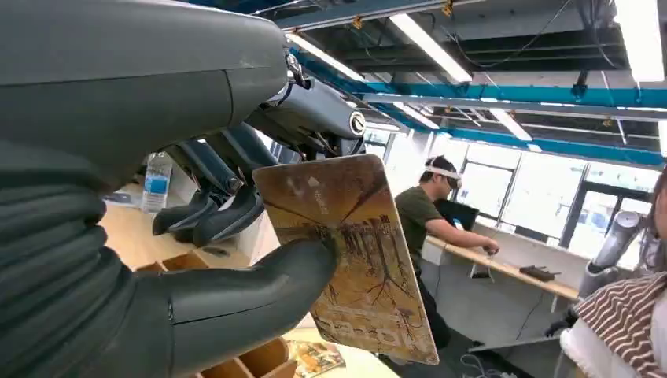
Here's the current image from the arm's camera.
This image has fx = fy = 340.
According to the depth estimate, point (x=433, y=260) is 2.32 metres from the camera.
